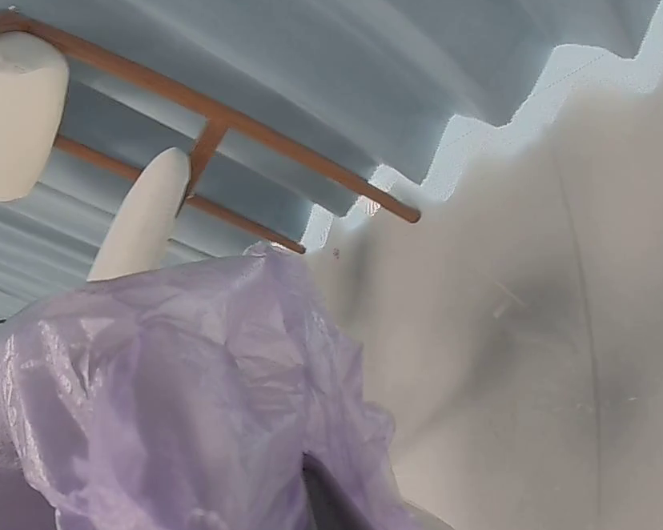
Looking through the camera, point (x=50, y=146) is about 59.5 centimeters away.
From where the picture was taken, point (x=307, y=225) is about 96.8 centimeters away.
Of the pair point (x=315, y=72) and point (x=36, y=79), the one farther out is point (x=315, y=72).
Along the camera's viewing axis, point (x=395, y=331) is 69.1 centimeters out.
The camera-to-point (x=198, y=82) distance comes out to 66.5 centimeters.
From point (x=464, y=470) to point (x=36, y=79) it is 73.5 centimeters.
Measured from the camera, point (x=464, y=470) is 50.5 centimeters away.
